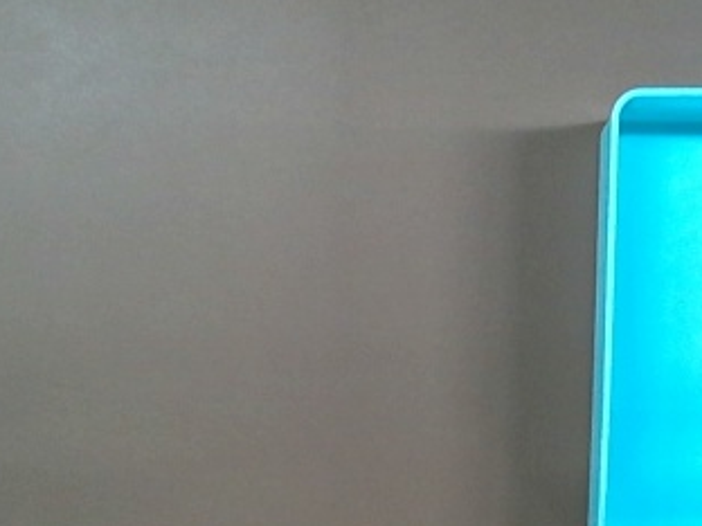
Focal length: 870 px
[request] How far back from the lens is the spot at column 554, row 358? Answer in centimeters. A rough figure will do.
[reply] around 56 cm
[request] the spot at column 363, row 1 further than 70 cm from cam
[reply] no
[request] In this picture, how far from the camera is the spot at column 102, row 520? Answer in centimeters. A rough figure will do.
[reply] around 61 cm
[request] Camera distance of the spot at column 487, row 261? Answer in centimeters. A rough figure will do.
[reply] around 56 cm
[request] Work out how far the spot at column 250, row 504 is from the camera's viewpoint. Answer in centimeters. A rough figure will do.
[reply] around 60 cm
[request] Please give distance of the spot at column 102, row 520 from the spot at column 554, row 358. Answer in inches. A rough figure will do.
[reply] around 13 in
